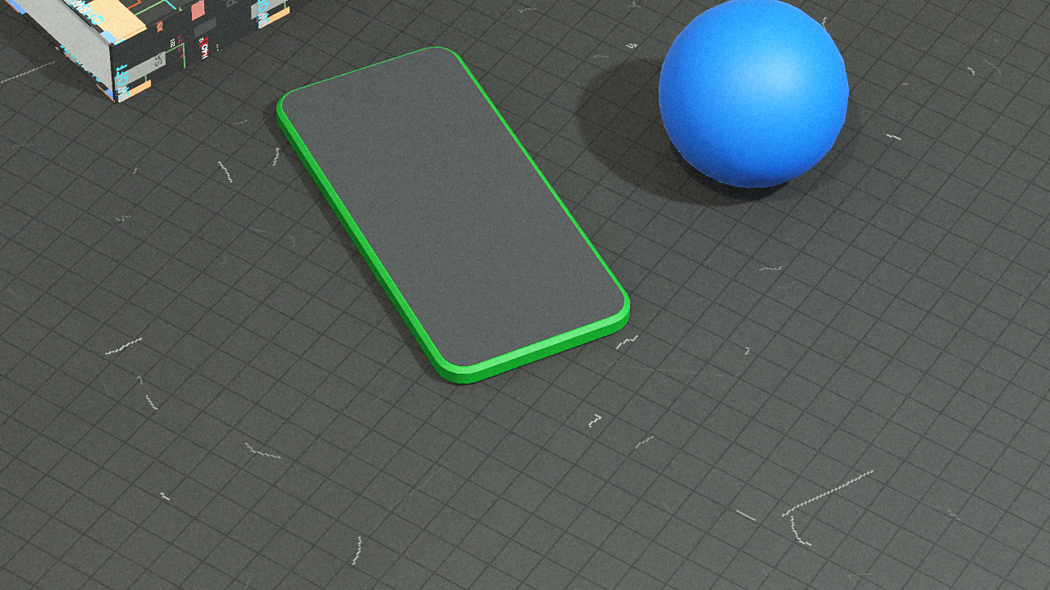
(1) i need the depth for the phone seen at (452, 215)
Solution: Roughly 119.7 cm from the viewpoint.
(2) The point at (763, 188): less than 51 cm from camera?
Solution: No
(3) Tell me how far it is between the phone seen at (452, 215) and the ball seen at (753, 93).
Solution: I get 11.4 cm.
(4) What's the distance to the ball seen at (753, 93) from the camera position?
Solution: About 117.3 cm from the camera.
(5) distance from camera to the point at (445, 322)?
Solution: That's 116.2 cm.
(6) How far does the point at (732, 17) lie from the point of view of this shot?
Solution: Maybe 118.6 cm.
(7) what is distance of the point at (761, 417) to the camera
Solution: Around 114.8 cm.
